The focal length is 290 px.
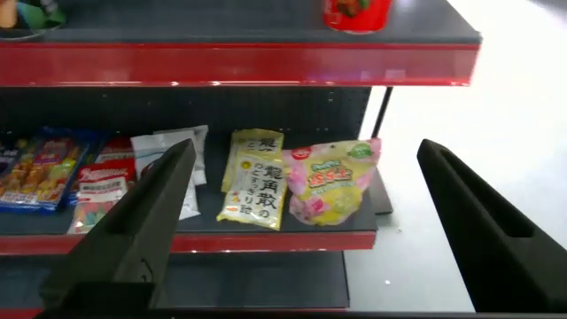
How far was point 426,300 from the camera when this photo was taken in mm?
1005

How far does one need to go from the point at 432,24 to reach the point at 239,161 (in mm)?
491

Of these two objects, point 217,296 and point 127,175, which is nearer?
point 127,175

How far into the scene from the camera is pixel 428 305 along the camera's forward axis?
100.4cm

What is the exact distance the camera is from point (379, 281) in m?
1.043

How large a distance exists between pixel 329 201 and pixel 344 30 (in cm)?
35.5

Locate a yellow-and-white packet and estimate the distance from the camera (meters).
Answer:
(257, 177), 0.666 meters

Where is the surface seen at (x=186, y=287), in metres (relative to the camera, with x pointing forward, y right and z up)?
(0.905, -0.304, -0.389)

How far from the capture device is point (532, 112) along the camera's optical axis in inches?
61.79

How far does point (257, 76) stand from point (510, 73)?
2.045 meters

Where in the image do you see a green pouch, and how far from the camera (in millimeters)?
(332, 182), 544 millimeters

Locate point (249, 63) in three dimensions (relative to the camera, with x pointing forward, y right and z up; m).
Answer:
(0.275, -0.033, 0.093)

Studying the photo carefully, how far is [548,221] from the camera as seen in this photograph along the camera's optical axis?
1220 millimetres

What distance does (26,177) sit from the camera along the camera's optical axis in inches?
25.73

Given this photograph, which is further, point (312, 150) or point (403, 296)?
point (403, 296)

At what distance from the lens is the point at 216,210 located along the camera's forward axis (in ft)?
2.083

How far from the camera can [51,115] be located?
0.732 m

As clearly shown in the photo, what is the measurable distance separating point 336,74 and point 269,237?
0.416 m

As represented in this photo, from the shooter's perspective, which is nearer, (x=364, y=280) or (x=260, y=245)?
(x=260, y=245)
